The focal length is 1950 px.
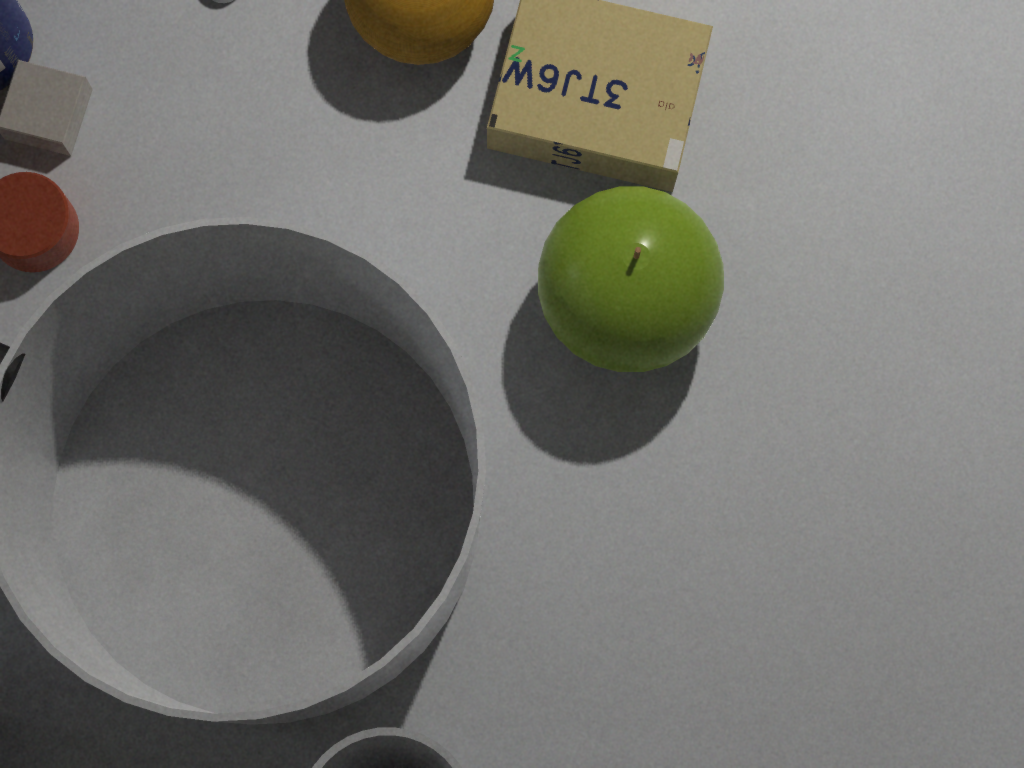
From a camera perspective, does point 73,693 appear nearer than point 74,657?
No

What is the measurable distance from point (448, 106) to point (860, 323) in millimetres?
216

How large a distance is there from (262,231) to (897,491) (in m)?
0.309

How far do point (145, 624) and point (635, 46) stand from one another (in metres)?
0.341

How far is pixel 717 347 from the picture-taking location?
891 mm

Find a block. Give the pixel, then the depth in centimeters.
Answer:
(44, 107), 89.4 centimeters

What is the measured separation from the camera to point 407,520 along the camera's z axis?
870mm

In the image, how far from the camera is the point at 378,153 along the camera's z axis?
91.0cm

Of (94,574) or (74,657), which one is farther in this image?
(94,574)

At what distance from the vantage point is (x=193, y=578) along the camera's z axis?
2.834 ft

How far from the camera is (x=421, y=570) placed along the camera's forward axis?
86.5 cm

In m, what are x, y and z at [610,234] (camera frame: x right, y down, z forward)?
(0.042, -0.063, 0.826)

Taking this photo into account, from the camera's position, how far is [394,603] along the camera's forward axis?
2.829 feet

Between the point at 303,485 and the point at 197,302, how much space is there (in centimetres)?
9.5

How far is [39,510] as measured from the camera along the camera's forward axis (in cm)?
84.5

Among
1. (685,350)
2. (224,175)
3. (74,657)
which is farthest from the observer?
(224,175)

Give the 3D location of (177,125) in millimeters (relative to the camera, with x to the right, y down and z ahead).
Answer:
(-156, -121, 912)

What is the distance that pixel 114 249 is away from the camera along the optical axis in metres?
0.780
